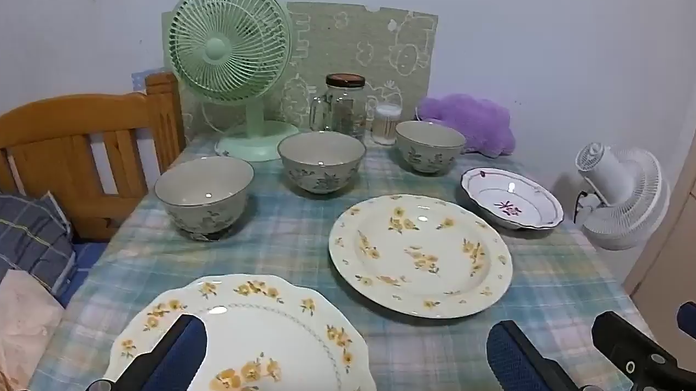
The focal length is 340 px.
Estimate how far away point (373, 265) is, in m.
0.36
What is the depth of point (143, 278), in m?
0.33
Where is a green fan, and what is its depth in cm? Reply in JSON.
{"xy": [227, 38], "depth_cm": 41.1}
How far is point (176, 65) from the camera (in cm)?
46.0
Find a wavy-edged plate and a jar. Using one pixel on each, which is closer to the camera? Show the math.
Wavy-edged plate: pixel (513, 200), depth ≈ 51.1 cm
Jar: pixel (340, 111), depth ≈ 57.8 cm
Comparison: 51.1 < 57.8
Answer: wavy-edged plate
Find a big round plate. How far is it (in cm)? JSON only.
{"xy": [419, 255], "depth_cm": 38.7}
